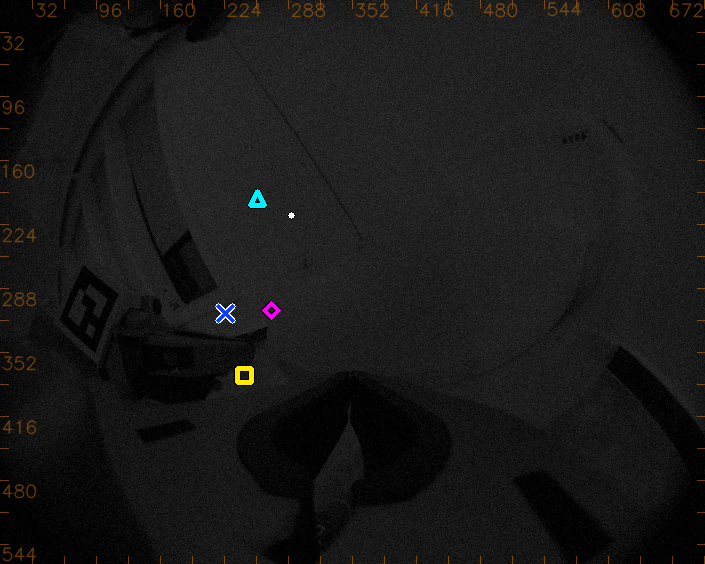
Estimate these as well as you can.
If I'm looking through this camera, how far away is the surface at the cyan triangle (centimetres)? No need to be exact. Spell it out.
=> eighty-four centimetres
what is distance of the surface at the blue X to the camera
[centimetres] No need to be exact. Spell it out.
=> one hundred eleven centimetres
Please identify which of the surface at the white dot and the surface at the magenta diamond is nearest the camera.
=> the surface at the white dot
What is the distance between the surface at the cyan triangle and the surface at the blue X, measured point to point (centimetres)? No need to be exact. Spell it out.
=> eighty-five centimetres
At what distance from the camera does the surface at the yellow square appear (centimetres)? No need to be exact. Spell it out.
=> ninety-three centimetres
